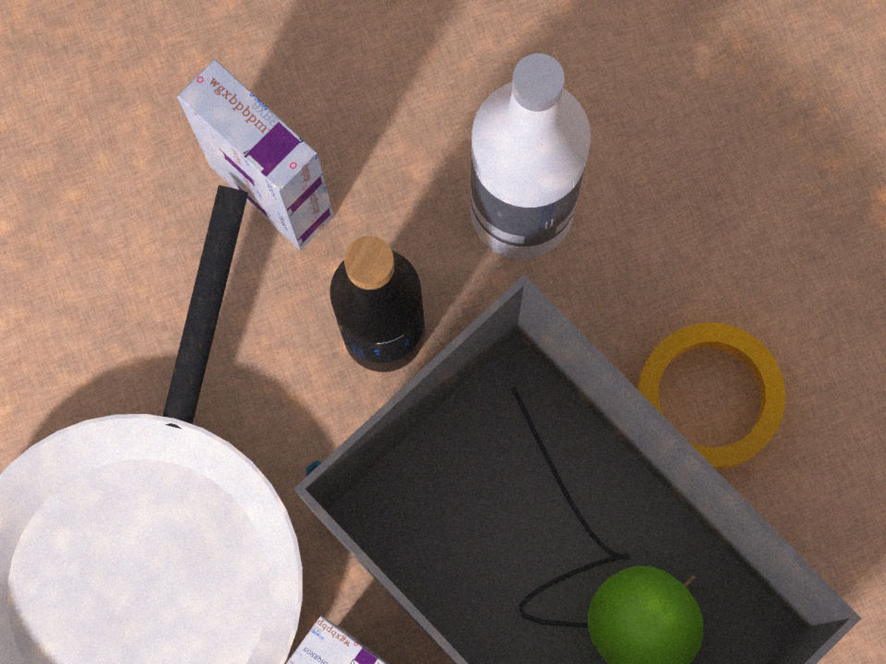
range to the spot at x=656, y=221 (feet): 4.5
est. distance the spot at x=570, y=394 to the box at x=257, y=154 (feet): 1.0
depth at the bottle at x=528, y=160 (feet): 3.8
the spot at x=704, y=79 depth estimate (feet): 4.6
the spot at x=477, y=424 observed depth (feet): 4.4
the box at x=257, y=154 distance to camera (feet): 4.0
